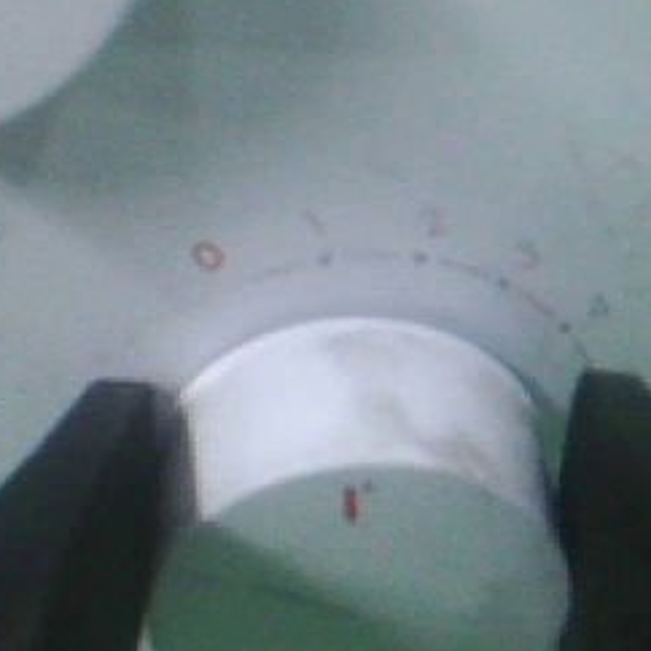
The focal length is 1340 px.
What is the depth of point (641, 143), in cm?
11.2
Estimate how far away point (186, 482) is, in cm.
11.3
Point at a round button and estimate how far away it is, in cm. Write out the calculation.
Position in the image: (364, 571)
Edge pixels: (178, 529), (550, 529)
Span in pixels = 550 − 178 = 372 px
Actual span ≈ 3.0 cm
Depth = focal length × actual span ÷ span in pixels = 1340 × 3.0 ÷ 372 = 10.8 cm
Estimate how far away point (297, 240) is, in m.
0.116
